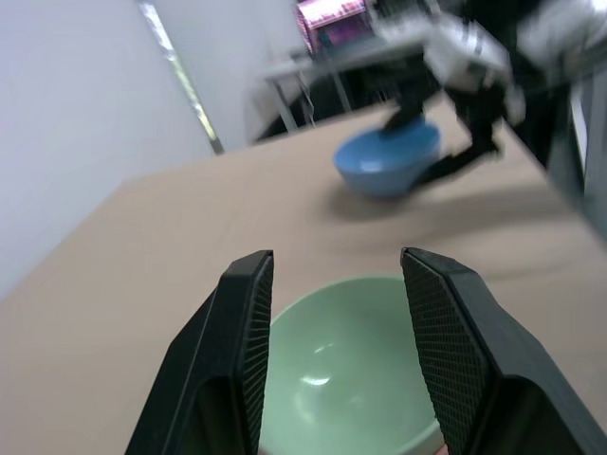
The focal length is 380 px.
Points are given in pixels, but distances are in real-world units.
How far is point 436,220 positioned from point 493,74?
139 mm

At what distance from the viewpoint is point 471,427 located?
2.51 inches

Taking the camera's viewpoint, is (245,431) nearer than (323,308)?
Yes

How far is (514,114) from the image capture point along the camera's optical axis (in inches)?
11.74

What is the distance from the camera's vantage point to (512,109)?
0.966 feet

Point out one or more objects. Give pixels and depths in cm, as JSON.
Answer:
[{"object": "green bowl", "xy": [346, 364], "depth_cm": 26.3}]

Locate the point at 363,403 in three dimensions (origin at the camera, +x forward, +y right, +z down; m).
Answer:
(0.240, 0.039, 0.113)

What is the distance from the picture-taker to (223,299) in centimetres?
7.2

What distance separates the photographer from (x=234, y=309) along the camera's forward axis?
69mm

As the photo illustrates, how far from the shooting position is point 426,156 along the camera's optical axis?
377 mm

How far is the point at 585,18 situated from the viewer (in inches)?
9.58

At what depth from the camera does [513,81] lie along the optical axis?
278 millimetres

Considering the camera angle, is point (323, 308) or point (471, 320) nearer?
point (471, 320)

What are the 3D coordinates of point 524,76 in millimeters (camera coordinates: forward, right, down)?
(273, 163, -113)

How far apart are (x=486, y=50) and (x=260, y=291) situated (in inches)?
10.98

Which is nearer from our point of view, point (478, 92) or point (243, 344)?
point (243, 344)

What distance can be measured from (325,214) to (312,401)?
0.756 feet

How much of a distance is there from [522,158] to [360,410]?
0.310 meters
